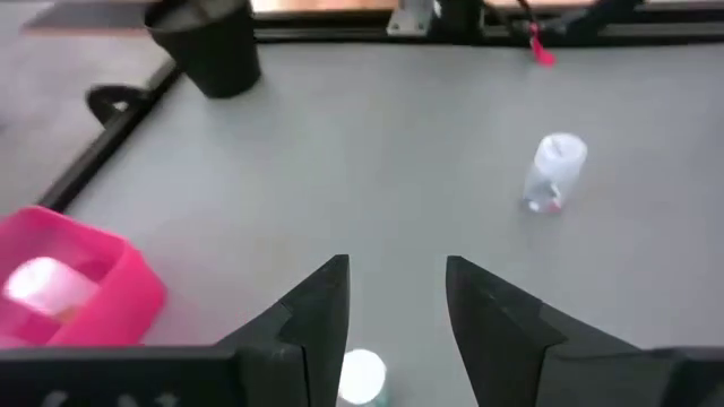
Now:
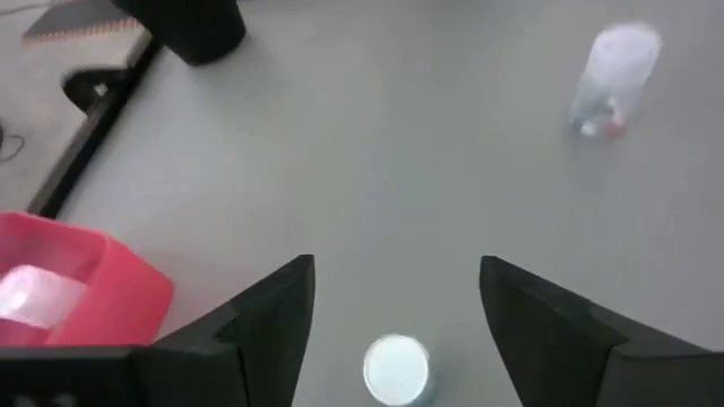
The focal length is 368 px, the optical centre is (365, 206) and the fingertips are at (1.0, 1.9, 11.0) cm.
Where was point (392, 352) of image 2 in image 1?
[358, 364]
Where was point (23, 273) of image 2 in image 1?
[46, 266]
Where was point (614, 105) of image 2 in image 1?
[556, 190]
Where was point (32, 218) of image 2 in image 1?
[54, 215]
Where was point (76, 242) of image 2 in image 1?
[91, 243]
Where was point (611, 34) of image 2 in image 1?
[553, 139]
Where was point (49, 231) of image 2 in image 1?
[68, 229]
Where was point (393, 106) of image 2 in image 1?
[379, 160]
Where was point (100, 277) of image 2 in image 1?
[112, 279]
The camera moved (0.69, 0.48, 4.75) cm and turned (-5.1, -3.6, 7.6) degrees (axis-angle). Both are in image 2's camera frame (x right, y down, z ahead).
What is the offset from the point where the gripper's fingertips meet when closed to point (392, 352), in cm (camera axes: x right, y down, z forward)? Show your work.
In image 1: (358, 364)
Lens distortion: small
Without the rotation = (358, 364) rotated by (5.1, 3.6, -7.6) degrees = (399, 325)
Shift in y = 325 - 352 = -27 px
Pixels from centre = 325 - 206 = 119 px
Depth = (focal length * move down - pixels from centre * move ahead) / shift = (368 * 0.48 - 119 * 4.75) / (-27) = (176.64 - 565.25) / (-27) = -388.61 / (-27) = 14.4 cm
Right of the camera = (x - centre x) * depth / focal length = (392 - 365) * 14.4 / 368 = 1.1 cm
Down from the camera = (y - centre y) * depth / focal length = (352 - 206) * 14.4 / 368 = 5.7 cm
Offset = (right, down, depth) - fingertips = (1.1, 5.7, 14.4) - (1.0, 1.9, 11.0) = (0.1, 3.8, 3.4) cm
Between the fingers? no
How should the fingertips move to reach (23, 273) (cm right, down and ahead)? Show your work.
In image 1: (46, 266)
Lens distortion: small
Without the rotation = (46, 266) rotated by (5.1, 3.6, -7.6) degrees = (96, 268)
Shift in x = 96 - 23 = 73 px
Pixels from centre = 96 - 365 = -269 px
Depth = (focal length * move right - pixels from centre * move ahead) / shift = (368 * 0.69 - (-269) * 4.75) / 73 = (253.92 - (-1277.75)) / 73 = 1531.67 / 73 = 21.0 cm
Right of the camera: about -19.8 cm
Down from the camera: about 3.8 cm
Offset = (right, down, depth) - fingertips = (-19.8, 3.8, 21.0) - (1.0, 1.9, 11.0) = (-20.8, 1.9, 10.0) cm
Between the fingers? no
